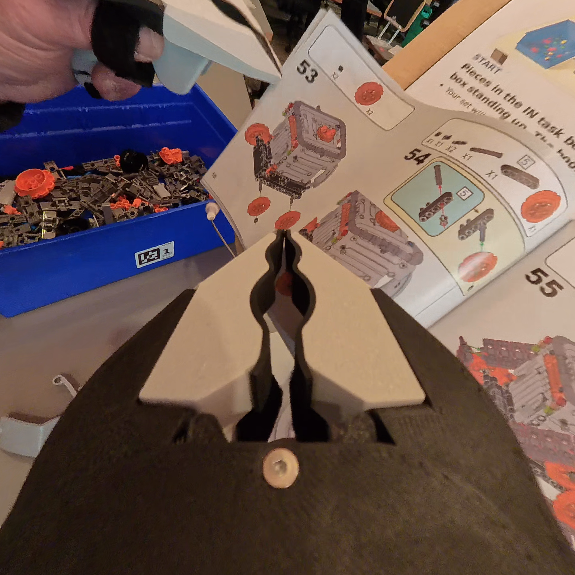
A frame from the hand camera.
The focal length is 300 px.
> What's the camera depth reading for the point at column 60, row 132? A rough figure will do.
about 13 inches
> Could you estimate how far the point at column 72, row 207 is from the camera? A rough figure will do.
about 13 inches
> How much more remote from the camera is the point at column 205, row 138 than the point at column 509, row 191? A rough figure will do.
about 11 inches
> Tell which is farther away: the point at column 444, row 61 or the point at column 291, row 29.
the point at column 291, row 29
